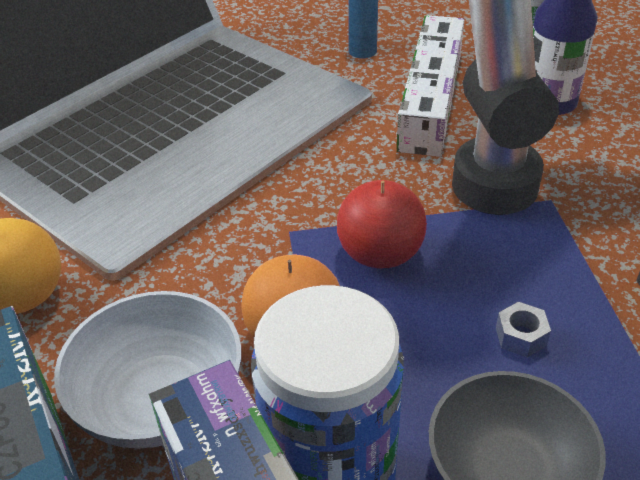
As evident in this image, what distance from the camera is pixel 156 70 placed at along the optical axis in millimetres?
812

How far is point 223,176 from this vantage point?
26.88 inches

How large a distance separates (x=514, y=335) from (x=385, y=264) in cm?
10.8

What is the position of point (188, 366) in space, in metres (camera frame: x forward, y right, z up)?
(0.543, -0.091, -0.087)

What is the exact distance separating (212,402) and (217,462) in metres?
0.028

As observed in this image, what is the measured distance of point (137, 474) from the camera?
0.488 m

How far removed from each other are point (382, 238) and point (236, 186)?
16.4 cm

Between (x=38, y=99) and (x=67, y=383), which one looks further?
(x=38, y=99)

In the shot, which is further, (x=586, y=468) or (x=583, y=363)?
(x=583, y=363)

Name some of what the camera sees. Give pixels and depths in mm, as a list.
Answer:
- jar (330, 383): 364 mm
- bowl (138, 361): 547 mm

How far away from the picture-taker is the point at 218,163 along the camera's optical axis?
69.6 cm

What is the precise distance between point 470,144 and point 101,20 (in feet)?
1.285

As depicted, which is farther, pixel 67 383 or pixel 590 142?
pixel 590 142

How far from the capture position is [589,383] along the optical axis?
52.6 centimetres

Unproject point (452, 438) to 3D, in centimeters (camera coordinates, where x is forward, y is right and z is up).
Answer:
(48.5, 8.2, -12.2)

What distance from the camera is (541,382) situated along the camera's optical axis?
1.610ft

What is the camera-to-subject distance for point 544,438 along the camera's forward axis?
0.489 m

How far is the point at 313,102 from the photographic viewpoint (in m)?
0.763
